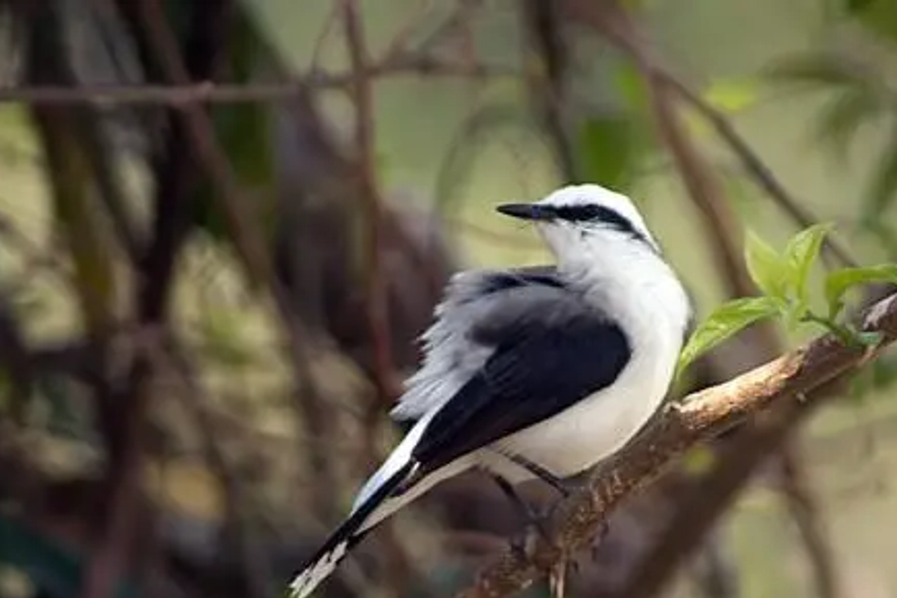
open gripper how much for the bird located at 533,366 in centimetres? Approx. 6.4 cm.
What's the camera depth reading for the bird located at 533,366 in centimetres? Approx. 92.2 cm.
